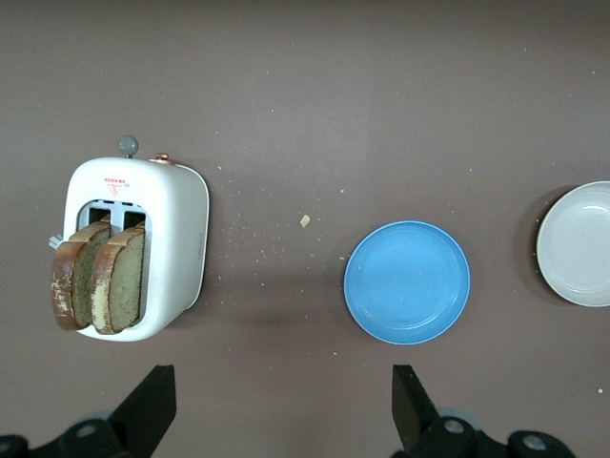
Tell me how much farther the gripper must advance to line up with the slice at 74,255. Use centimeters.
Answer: 20.4
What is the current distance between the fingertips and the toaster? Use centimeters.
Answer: 32.9
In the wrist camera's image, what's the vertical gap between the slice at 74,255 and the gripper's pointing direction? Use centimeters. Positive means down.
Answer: -2.2
